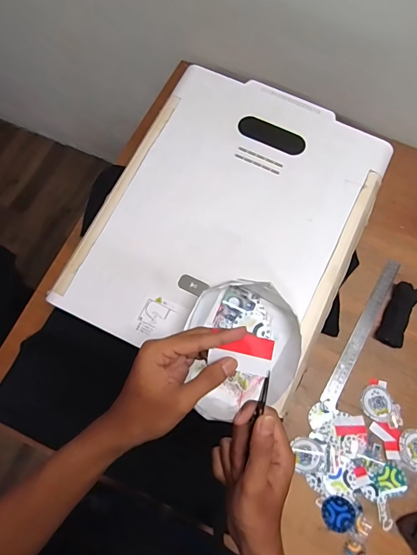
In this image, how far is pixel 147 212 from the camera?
62.8 centimetres

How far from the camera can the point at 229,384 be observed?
1.787 ft

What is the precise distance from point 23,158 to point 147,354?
1.733 metres

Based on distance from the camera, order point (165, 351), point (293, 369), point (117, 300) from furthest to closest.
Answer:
point (117, 300) > point (293, 369) > point (165, 351)

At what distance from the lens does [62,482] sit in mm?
343

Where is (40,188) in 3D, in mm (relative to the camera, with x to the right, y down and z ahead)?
(-764, -403, 1721)

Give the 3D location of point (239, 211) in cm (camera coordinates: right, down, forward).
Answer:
(5.2, -11.1, 63.0)

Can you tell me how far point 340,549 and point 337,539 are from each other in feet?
0.049

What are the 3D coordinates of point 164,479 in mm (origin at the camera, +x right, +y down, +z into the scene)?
(-80, 368, 686)

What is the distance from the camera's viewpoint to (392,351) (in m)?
0.726

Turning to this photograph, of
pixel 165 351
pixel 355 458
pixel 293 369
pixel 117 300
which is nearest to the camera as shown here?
pixel 165 351

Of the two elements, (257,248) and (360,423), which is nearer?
(257,248)

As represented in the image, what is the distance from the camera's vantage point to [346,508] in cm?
64.2

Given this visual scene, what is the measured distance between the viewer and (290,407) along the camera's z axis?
0.697 meters

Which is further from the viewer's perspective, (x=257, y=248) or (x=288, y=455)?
(x=257, y=248)

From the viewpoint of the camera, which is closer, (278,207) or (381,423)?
(278,207)

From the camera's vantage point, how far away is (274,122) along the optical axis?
66.9 centimetres

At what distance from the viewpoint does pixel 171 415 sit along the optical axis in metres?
0.345

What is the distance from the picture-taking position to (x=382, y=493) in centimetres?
66.1

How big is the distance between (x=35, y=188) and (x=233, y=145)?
1.362 metres

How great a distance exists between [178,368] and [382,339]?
0.480 metres

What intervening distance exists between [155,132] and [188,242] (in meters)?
0.216

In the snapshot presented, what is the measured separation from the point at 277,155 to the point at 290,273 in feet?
0.701
